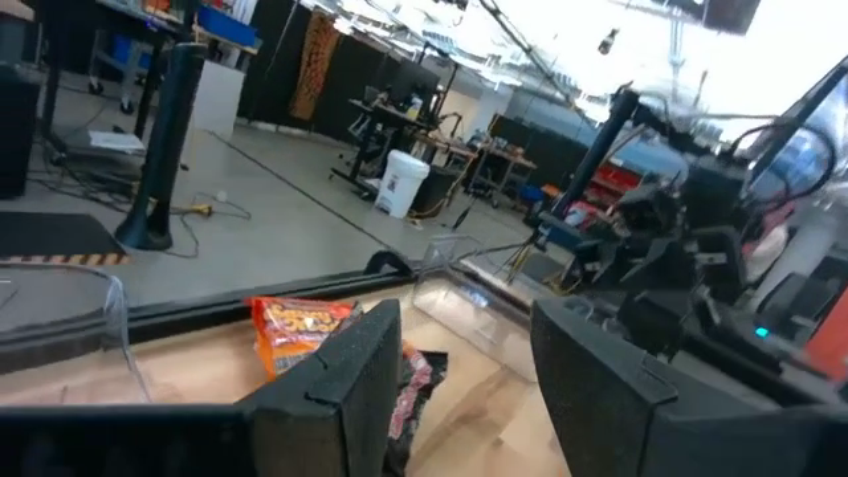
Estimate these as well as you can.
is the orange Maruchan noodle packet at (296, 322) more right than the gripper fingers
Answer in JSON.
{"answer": false}
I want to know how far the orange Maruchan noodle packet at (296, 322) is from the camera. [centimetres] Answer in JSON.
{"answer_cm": 44.5}
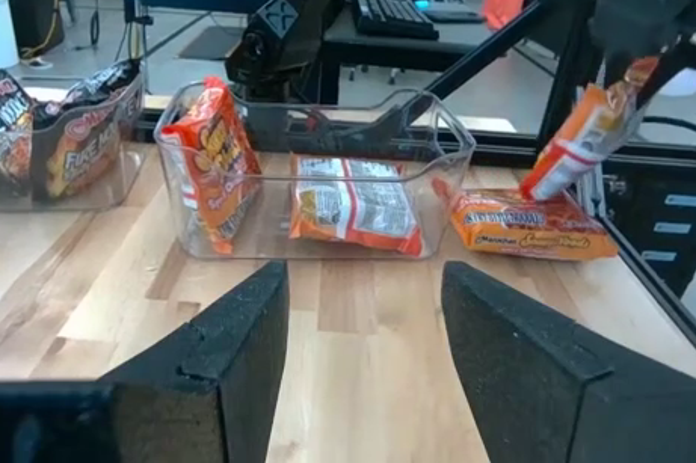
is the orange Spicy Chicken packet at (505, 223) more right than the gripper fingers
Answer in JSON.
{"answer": true}
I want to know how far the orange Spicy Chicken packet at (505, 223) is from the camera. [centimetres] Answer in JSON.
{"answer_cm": 41.6}
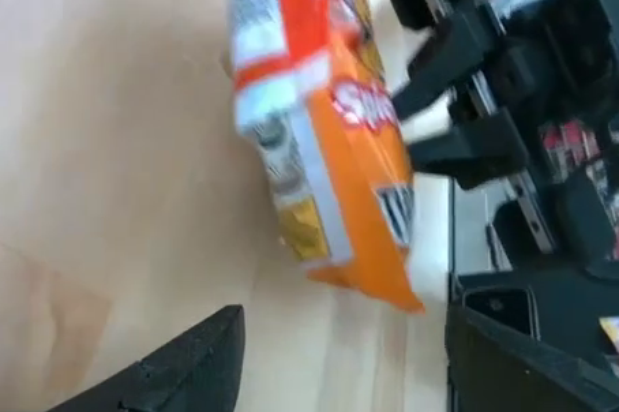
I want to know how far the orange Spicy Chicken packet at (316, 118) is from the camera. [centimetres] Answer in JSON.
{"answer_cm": 11.9}
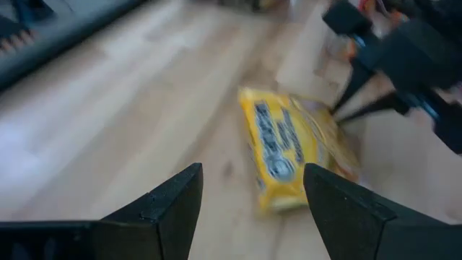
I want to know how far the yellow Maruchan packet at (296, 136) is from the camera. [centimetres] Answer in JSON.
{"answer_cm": 22.7}
